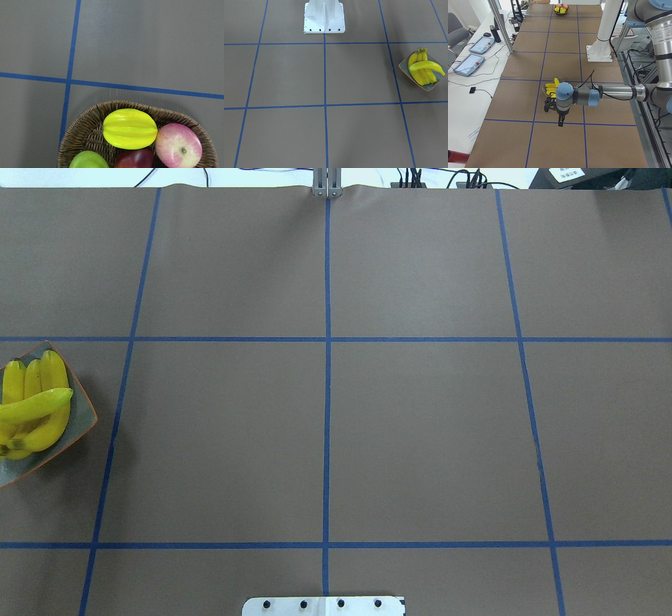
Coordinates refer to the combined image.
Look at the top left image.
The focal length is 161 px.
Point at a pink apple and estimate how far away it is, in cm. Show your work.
Pixel: (178, 145)
Opposite edges: (155, 145), (201, 145)
Span in pixels = 201 - 155 = 46 px
Real span ~ 8.0 cm
Depth = focal length * real span / span in pixels = 161 * 8.0 / 46 = 28.0 cm
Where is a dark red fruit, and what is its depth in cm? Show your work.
Pixel: (134, 159)
Opposite edges: (117, 157), (154, 157)
Span in pixels = 154 - 117 = 37 px
Real span ~ 6.8 cm
Depth = focal length * real span / span in pixels = 161 * 6.8 / 37 = 29.6 cm
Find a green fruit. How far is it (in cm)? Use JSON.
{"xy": [88, 161], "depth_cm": 27.9}
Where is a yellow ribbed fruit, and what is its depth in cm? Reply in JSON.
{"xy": [129, 128], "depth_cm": 28.8}
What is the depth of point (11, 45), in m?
0.349
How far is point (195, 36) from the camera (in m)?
0.386
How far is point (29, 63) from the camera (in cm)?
34.8
